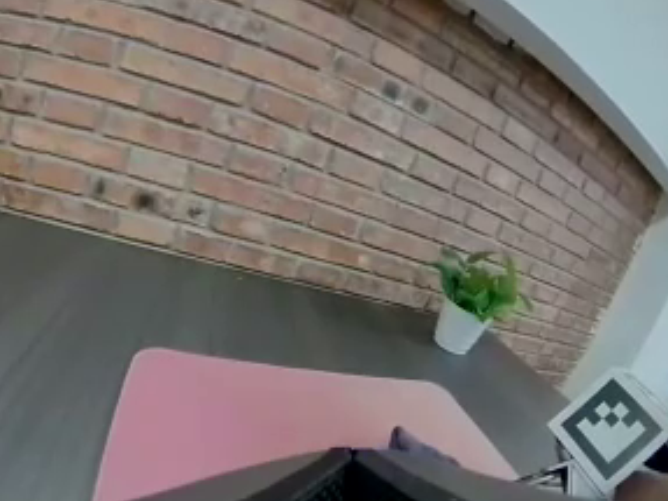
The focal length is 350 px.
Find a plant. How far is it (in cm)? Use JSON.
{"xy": [487, 292], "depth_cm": 69.0}
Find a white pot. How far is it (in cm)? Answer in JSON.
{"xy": [455, 332], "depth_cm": 69.7}
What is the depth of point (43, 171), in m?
0.52
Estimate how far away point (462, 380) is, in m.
0.60
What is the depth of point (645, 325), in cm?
104.4
